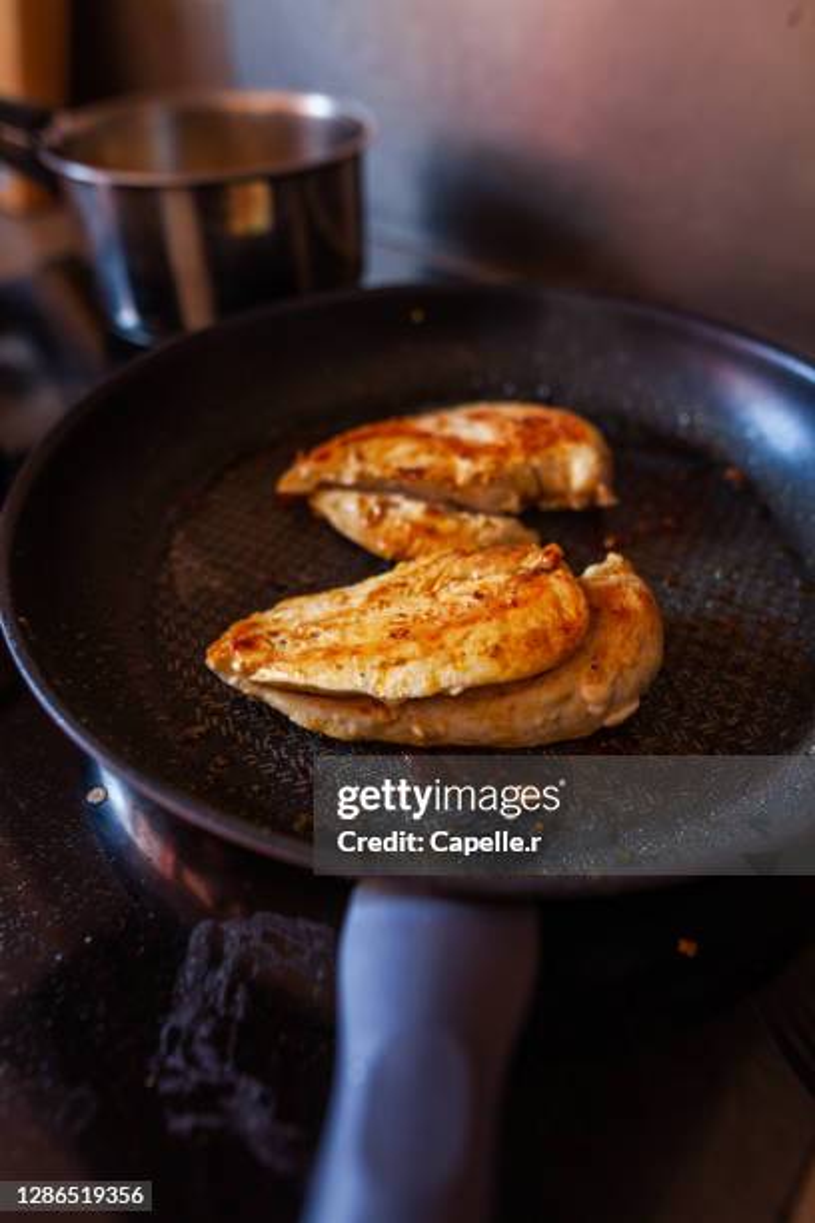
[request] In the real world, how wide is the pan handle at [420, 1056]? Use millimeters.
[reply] 40 mm, roughly.
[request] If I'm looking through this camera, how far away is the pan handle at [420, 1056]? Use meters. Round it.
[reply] Close to 0.36 m.
